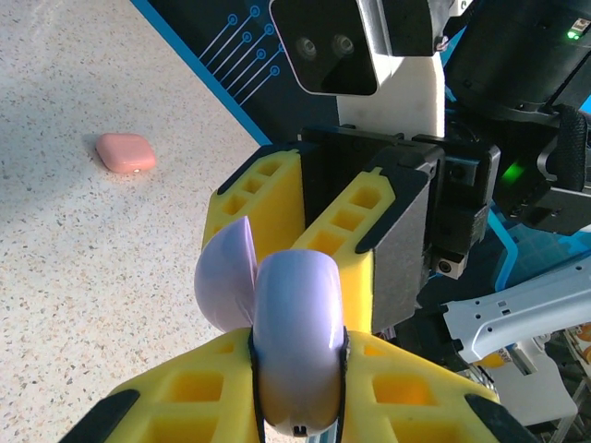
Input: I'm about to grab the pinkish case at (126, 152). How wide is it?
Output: 2.3 inches.
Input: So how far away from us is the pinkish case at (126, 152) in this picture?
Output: 14.6 inches.
